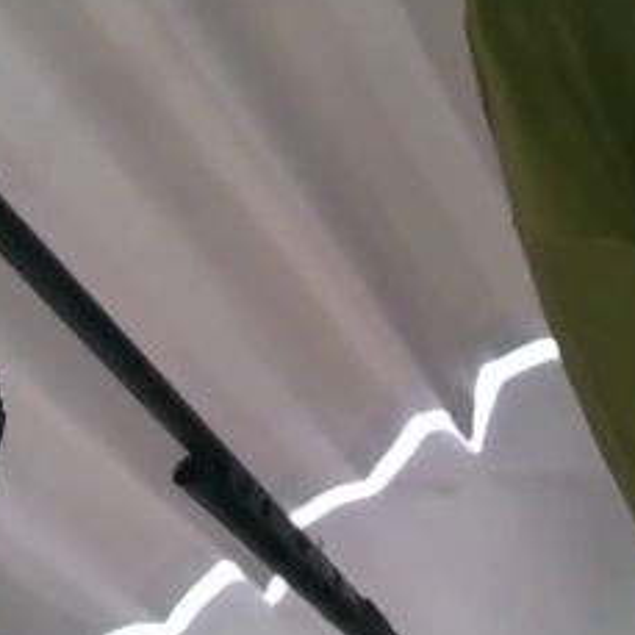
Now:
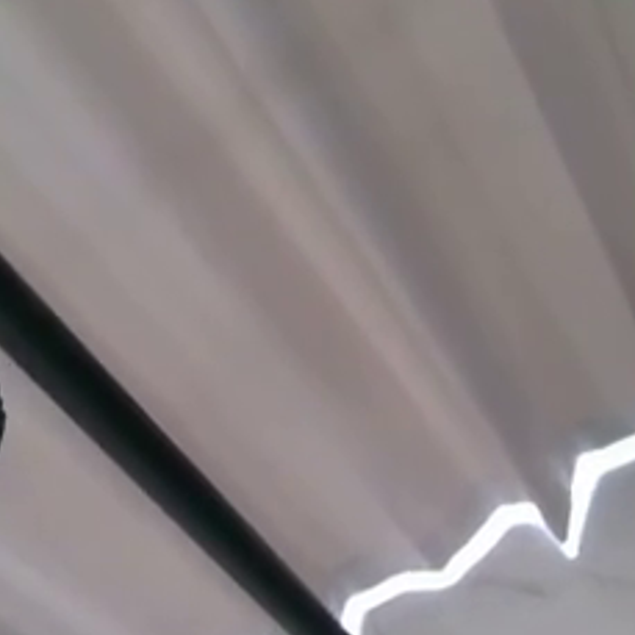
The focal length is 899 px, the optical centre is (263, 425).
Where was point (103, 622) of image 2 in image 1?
[55, 532]
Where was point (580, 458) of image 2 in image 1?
[483, 368]
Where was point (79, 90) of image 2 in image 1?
[8, 33]
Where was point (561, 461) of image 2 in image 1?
[466, 371]
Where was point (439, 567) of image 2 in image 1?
[365, 476]
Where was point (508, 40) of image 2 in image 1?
out of view
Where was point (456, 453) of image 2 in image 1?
[369, 367]
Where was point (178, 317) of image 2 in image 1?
[109, 242]
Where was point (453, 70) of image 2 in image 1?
[341, 12]
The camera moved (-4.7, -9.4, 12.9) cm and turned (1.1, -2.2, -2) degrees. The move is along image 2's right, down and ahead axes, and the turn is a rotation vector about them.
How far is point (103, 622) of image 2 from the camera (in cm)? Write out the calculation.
In image 1: (55, 532)
Lens distortion: small
With the camera's turn undone = (55, 532) rotated by (-1.1, 2.2, 2) degrees = (87, 542)
Parallax in y = 542 − 622 = -80 px
Pixels from centre = 542 − 425 = 117 px
Depth = (focal length × move down − pixels from centre × move ahead) / parallax = (899 × (-9.4) − 117 × 12.9) / (-80) = (-8450.6 − 1509.3) / (-80) = -9959.9 / (-80) = 124.5 cm
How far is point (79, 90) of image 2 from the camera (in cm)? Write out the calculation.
In image 1: (8, 33)
Lens distortion: small
With the camera's turn undone = (8, 33) rotated by (-1.1, 2.2, 2) degrees = (60, 49)
Parallax in y = 49 − 90 = -41 px
Pixels from centre = 49 − 425 = -376 px
Depth = (focal length × move down − pixels from centre × move ahead) / parallax = (899 × (-9.4) − (-376) × 12.9) / (-41) = (-8450.6 − (-4850.4)) / (-41) = -3600.2 / (-41) = 87.8 cm
